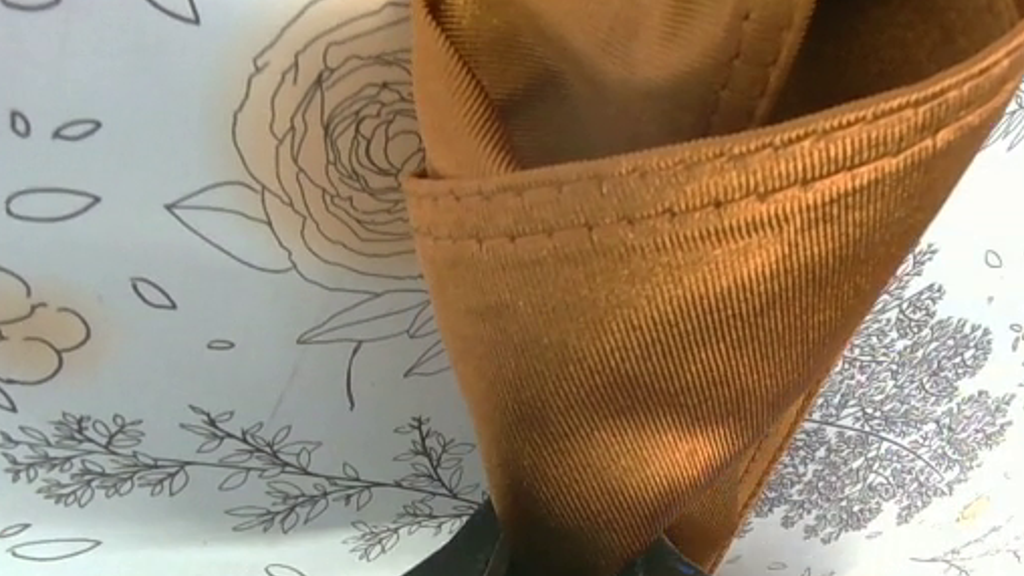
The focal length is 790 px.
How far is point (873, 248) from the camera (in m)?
0.08
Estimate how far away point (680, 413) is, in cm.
9.2
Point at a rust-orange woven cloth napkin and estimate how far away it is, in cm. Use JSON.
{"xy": [589, 123], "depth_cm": 10.1}
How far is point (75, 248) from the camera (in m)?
0.09
